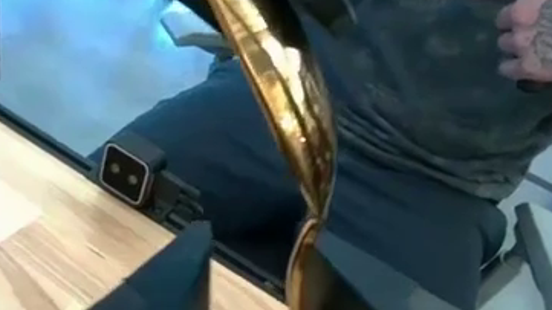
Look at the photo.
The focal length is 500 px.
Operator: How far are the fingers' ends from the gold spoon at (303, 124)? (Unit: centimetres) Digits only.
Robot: 4
